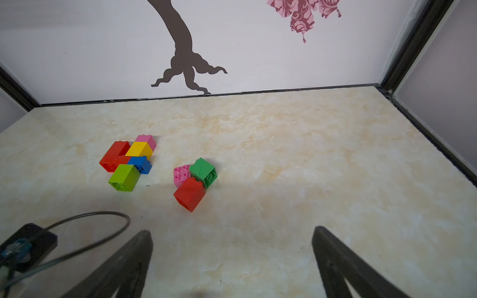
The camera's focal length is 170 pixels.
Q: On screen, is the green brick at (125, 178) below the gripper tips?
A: No.
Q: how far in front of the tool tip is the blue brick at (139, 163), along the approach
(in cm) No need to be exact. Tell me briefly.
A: 22 centimeters ahead.
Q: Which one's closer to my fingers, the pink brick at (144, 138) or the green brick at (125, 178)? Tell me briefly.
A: The green brick is nearest.
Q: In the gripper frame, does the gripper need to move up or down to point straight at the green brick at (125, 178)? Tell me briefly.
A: It's down in the gripper's frame.
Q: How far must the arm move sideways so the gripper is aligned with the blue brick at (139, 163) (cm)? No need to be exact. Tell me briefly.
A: Looks like 19 centimeters to the left.
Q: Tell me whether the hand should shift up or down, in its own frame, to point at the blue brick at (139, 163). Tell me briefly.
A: It's down.
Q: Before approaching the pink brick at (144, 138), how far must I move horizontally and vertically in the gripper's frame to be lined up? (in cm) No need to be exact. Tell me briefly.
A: Shift 20 centimeters to the left and 7 centimeters down.
